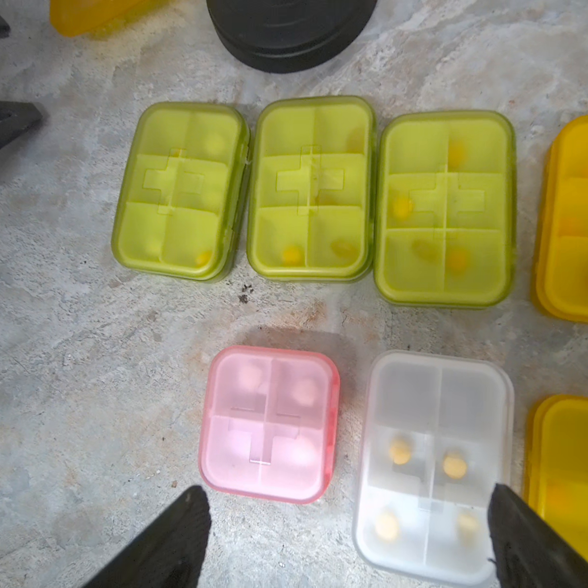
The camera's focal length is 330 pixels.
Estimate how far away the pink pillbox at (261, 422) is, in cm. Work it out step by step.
Real size ≈ 7.0 cm
Opposite edges: (203, 416), (335, 431)
Size in the image = √((335 − 203)² + (431 − 416)²) = 133 px
Distance = focal length × real size ÷ size in the image = 330 × 7.0 ÷ 133 = 17.4 cm
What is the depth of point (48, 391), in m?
0.213
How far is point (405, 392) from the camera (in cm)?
16.7
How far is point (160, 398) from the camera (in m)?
0.202
